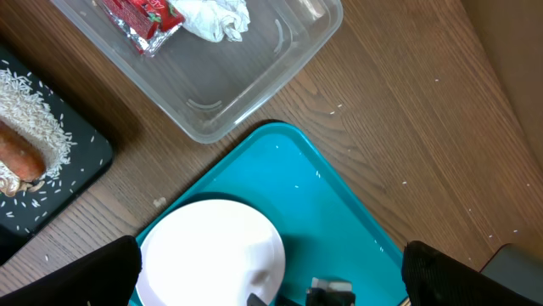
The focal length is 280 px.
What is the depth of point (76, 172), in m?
0.298
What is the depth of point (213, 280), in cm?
36.1
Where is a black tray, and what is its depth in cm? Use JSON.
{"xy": [91, 154], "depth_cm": 29.9}
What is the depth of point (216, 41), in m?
0.291
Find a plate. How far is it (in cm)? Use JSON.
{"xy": [214, 250], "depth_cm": 35.5}
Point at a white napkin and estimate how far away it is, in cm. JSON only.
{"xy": [217, 17], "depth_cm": 27.7}
